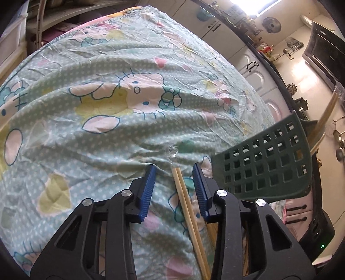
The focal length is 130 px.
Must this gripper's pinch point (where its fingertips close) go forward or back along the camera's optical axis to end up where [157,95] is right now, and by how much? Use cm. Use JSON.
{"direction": "forward", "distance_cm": 2.2}

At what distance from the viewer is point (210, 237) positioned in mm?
121

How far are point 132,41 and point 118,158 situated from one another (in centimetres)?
19.4

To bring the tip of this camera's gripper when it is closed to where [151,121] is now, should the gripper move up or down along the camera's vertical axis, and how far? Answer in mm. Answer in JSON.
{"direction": "up", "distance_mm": 51}

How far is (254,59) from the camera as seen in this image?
915 millimetres

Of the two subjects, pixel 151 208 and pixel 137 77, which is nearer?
pixel 151 208

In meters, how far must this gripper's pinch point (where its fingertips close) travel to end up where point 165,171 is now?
0.008

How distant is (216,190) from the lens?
0.08m

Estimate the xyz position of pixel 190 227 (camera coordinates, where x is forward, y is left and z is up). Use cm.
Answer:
(11.2, -1.8, -9.2)

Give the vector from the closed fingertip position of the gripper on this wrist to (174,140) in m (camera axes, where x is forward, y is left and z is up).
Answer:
(0.014, -0.003, 0.031)

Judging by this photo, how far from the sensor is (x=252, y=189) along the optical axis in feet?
0.34

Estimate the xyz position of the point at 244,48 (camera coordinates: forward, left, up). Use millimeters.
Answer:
(1077, -815, 998)

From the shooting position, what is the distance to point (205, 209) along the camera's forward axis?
0.07 m

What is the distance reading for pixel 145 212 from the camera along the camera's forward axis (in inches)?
2.93

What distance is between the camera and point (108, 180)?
0.307 ft

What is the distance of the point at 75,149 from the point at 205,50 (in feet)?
1.37

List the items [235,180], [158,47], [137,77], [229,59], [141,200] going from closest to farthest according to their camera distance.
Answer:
1. [141,200]
2. [235,180]
3. [137,77]
4. [158,47]
5. [229,59]

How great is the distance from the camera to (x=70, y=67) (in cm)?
10.1

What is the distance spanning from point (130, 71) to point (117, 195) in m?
0.14

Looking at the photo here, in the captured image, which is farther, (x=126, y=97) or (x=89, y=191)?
(x=126, y=97)

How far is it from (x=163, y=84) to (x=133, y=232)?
6.74 inches

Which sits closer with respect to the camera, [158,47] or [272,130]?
[272,130]

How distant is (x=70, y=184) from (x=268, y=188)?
16.5cm

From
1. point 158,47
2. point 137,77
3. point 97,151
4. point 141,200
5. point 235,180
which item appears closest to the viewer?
point 141,200

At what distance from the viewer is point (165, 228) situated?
10.1 cm

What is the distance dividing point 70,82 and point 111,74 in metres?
0.05

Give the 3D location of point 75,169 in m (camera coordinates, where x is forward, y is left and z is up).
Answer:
(0.081, 0.076, -0.026)
